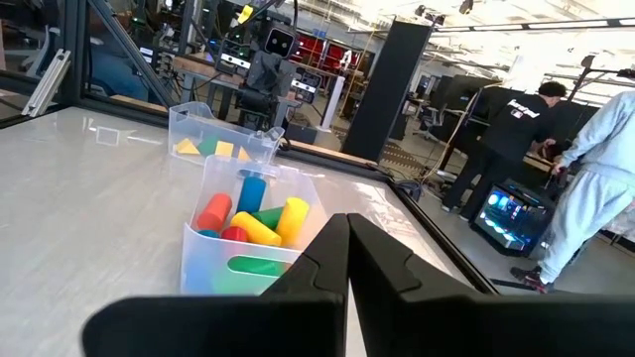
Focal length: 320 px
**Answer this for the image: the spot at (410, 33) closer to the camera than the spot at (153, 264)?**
No.

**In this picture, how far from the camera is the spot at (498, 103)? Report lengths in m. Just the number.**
3.11

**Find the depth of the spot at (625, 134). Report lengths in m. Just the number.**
1.93

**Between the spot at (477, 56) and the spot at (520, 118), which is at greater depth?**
spot at (477, 56)

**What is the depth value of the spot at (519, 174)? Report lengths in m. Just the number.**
3.10

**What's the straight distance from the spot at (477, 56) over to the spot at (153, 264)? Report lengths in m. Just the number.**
4.95

